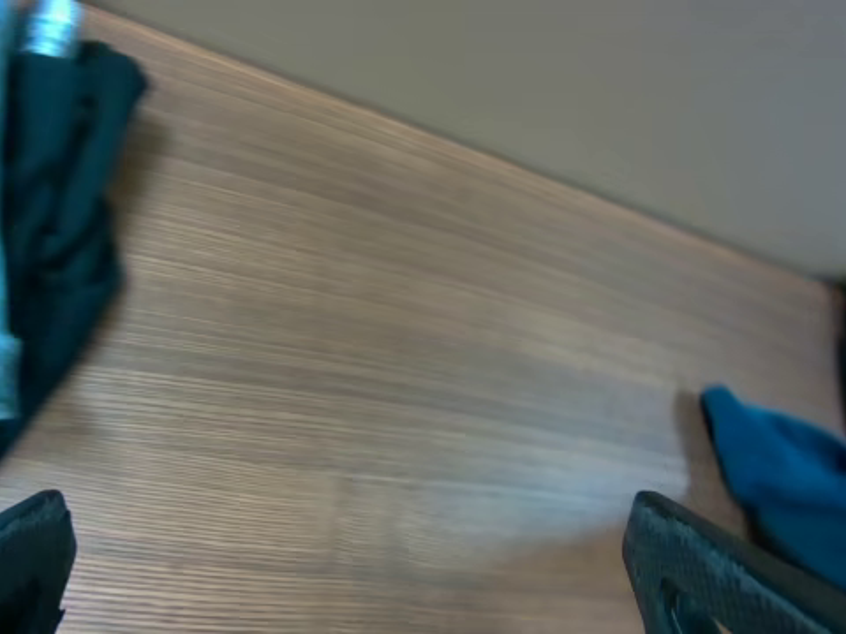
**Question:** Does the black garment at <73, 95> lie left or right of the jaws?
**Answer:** Left

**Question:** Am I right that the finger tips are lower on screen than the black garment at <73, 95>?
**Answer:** Yes

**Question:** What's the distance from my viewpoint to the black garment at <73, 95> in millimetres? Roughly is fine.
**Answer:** ~291 mm

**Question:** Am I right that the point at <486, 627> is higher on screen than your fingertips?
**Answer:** No

